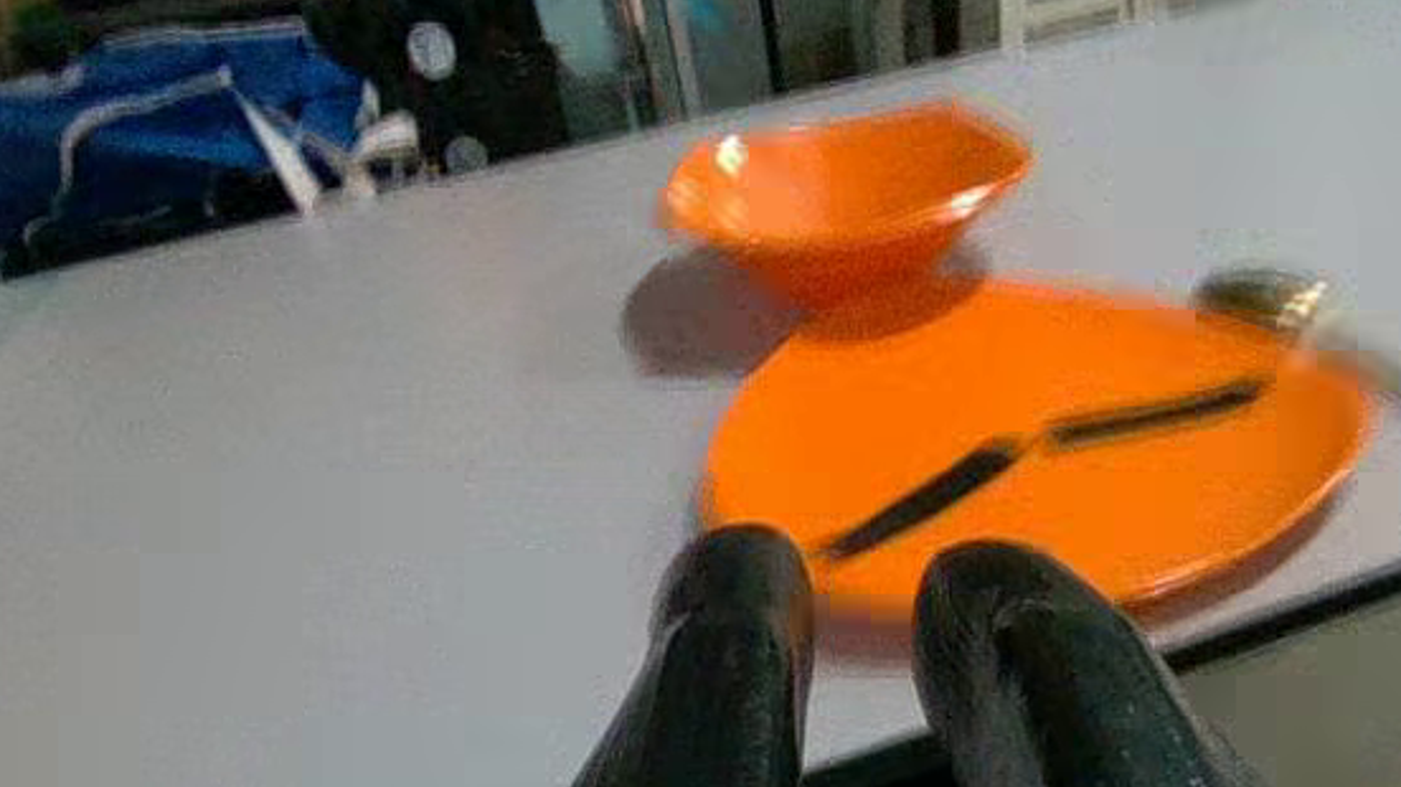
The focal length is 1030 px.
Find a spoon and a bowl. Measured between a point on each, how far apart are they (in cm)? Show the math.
Spoon: pixel (1288, 303), depth: about 41.1 cm
Bowl: pixel (803, 181), depth: about 56.4 cm
Offset in the image plane: about 21.5 cm
Depth offset = 56.4 - 41.1 = 15.3 cm
Straight-line distance = sqrt(offset in the image plane^2 + depth offset^2) = sqrt(21.5^2 + 15.3^2) = 26.4 cm
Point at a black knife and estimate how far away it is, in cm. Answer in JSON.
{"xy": [996, 455], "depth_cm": 35.9}
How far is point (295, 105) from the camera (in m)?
0.86
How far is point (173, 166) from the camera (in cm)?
85.6
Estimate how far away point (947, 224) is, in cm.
45.2
